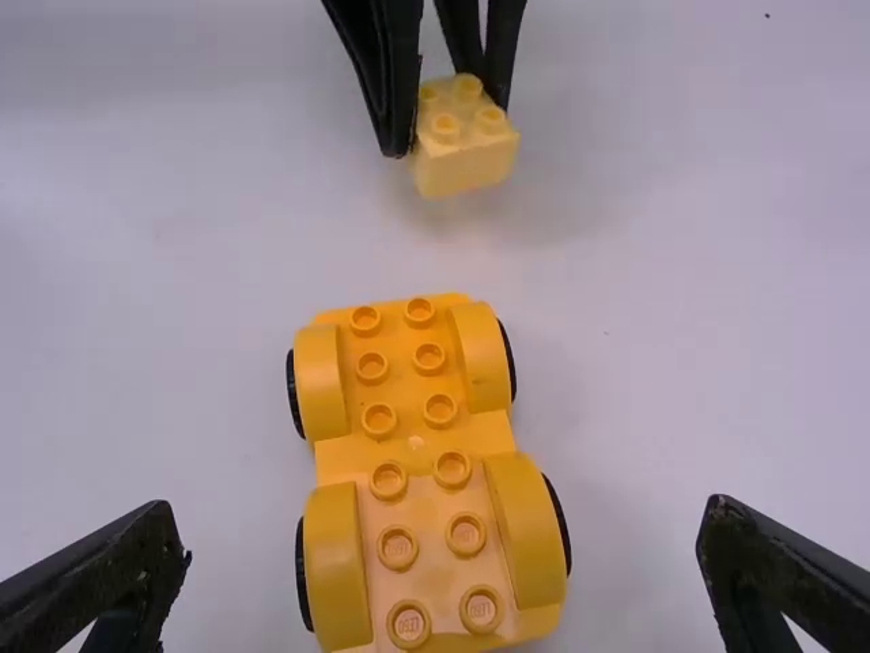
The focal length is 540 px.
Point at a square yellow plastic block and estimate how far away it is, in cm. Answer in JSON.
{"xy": [466, 143], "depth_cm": 16.9}
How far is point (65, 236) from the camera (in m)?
0.206
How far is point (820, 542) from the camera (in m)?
0.143
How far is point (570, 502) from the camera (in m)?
0.149
